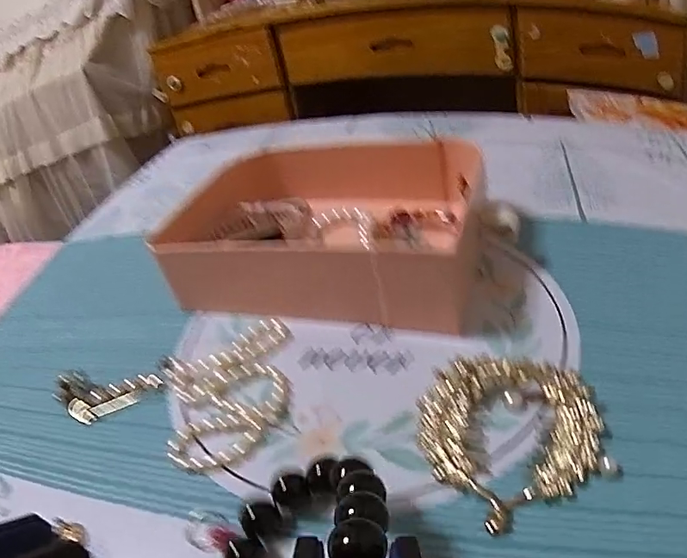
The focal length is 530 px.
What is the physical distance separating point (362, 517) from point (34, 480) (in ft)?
0.639

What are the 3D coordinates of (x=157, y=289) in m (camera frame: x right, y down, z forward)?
(-0.123, 0.003, 0.334)

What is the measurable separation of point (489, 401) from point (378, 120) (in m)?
0.373

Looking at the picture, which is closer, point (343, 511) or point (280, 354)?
point (343, 511)

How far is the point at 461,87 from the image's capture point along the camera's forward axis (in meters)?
1.047

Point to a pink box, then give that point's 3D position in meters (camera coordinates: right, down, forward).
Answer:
[319,270], at (-0.011, -0.004, 0.249)

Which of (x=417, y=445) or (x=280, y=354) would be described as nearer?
(x=417, y=445)

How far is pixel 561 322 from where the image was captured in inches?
9.45

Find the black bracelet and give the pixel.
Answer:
(358, 494)

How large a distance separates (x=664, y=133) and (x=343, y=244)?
336 millimetres

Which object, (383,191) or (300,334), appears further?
(383,191)

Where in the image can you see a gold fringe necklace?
[517, 425]

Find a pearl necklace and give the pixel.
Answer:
[225,408]

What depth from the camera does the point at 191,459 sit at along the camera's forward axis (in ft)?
0.698

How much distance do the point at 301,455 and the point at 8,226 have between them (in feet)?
5.570

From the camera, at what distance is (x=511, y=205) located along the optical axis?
0.337 metres

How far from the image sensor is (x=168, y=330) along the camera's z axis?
0.294m

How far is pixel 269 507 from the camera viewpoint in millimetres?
175

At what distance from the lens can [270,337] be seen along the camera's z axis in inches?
10.60

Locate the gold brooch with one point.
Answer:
(70, 530)

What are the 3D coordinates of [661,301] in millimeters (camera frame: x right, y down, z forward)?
(165, 3, 240)

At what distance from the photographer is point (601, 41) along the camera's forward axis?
0.860 meters
